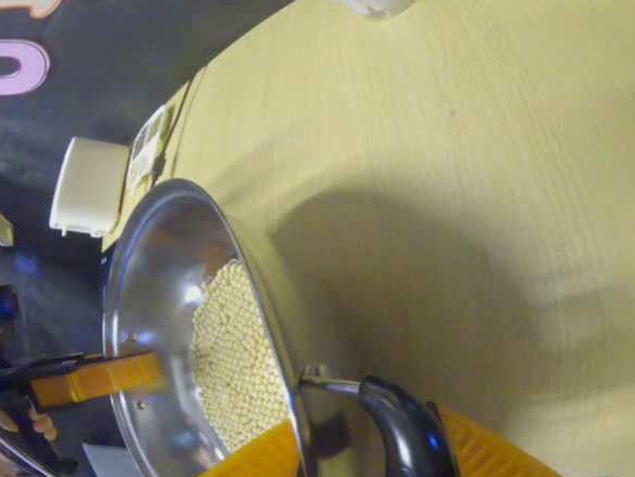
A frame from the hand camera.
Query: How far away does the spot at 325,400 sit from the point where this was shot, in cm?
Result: roughly 10.6 cm
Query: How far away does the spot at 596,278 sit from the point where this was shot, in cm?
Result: roughly 13.0 cm
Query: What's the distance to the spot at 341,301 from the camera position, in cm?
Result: roughly 23.8 cm
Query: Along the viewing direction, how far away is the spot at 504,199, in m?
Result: roughly 0.173 m
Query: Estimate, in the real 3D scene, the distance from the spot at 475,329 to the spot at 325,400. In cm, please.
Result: roughly 10.7 cm
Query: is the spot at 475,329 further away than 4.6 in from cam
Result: yes
